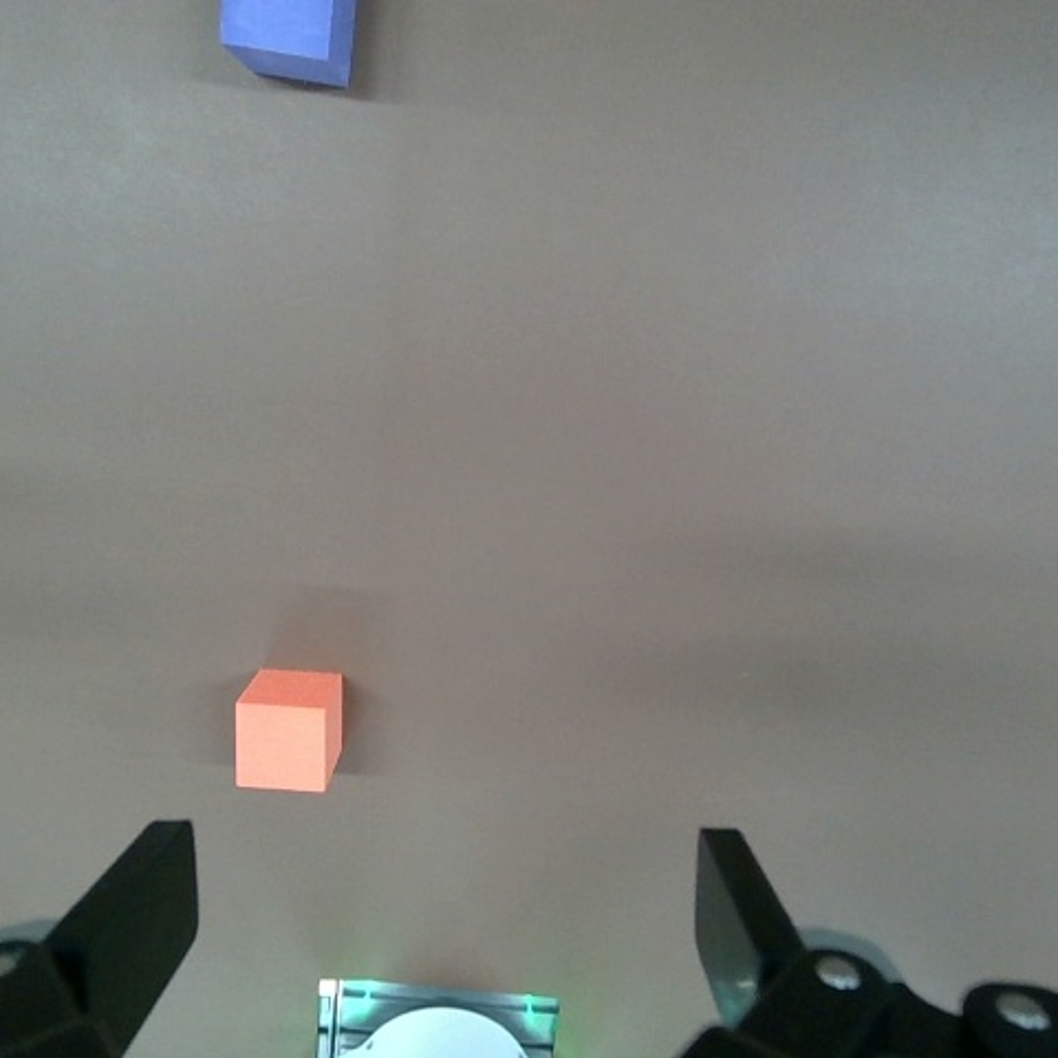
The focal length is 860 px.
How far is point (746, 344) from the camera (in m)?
0.561
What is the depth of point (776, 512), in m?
0.590
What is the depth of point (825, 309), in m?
0.555
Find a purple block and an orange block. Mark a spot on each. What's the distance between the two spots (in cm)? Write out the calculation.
Purple block: at (292, 34), depth ≈ 45.9 cm
Orange block: at (287, 730), depth ≈ 56.7 cm
Gap across the image ≈ 40.4 cm
Depth gap = 56.7 - 45.9 = 10.8 cm
Total distance = √(gap across the image² + depth gap²) = √(40.4² + 10.8²) = 41.8 cm
